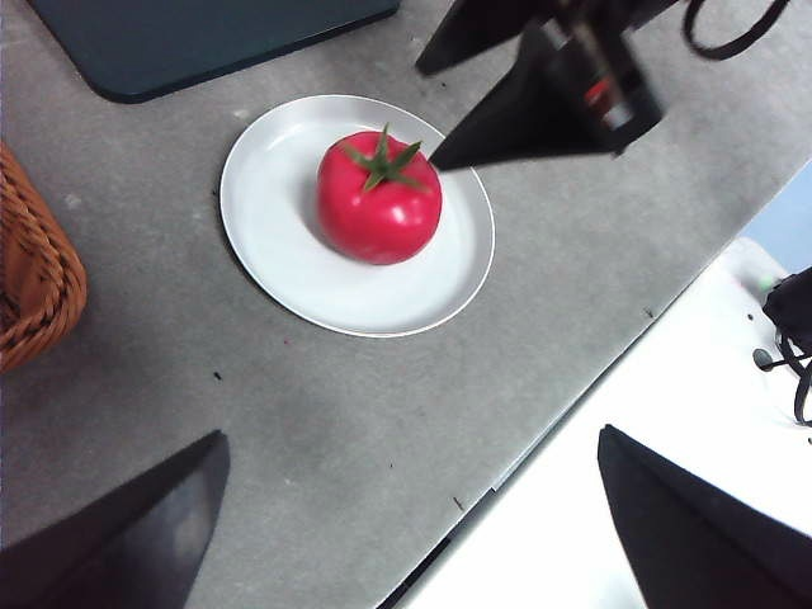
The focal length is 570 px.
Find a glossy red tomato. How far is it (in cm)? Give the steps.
Position in the image: (378, 199)
Opposite edges: (379, 131), (379, 264)
Span in pixels = 264 − 131 = 133 px
Real span ≈ 8.2 cm
Depth = focal length × real span / span in pixels = 570 × 8.2 / 133 = 35.1 cm
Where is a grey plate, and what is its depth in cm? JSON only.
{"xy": [292, 273], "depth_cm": 36.2}
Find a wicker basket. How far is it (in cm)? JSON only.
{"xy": [32, 273], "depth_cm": 27.1}
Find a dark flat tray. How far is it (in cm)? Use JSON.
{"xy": [190, 38], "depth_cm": 40.4}
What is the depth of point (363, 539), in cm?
31.7
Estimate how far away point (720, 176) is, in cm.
54.5
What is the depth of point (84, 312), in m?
0.316
